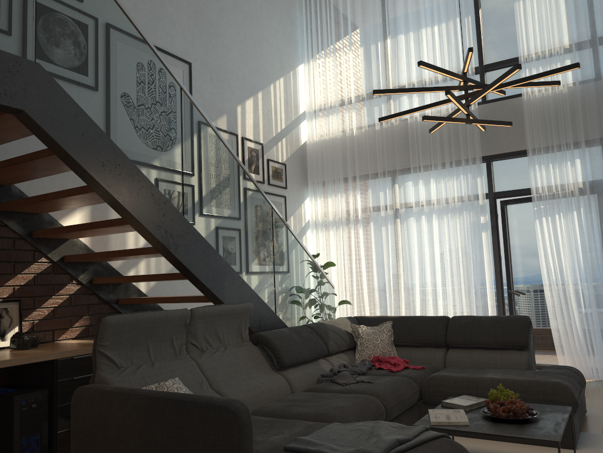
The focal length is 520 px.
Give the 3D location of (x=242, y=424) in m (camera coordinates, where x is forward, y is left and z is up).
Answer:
(2.06, 0.23, -0.78)

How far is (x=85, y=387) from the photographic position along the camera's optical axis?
255 centimetres

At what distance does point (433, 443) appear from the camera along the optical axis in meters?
2.21

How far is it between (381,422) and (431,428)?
440mm

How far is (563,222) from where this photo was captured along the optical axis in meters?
5.47

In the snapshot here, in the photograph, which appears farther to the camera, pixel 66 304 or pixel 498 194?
pixel 498 194

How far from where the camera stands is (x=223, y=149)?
3919 mm

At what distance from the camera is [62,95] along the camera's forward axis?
2745mm

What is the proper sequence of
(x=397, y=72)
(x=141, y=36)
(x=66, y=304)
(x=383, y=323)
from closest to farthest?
(x=141, y=36)
(x=66, y=304)
(x=383, y=323)
(x=397, y=72)

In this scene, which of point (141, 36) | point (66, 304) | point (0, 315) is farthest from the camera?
point (66, 304)

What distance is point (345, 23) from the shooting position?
23.2ft

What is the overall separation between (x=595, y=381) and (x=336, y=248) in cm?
323

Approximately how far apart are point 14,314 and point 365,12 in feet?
18.2

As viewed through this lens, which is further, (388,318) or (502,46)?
(502,46)

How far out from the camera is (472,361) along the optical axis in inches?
166

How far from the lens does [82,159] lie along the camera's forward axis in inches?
111

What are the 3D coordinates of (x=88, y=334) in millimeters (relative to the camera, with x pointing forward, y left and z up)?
(4119, 1684, -852)

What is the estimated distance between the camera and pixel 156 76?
11.2ft

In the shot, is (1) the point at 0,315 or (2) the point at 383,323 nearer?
(1) the point at 0,315

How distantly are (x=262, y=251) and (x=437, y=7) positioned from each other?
13.5 ft

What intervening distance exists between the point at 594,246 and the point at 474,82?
3110mm

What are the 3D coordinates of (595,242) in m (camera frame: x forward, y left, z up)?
(5.29, -2.98, -0.16)

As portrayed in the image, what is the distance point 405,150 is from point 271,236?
2.93 metres
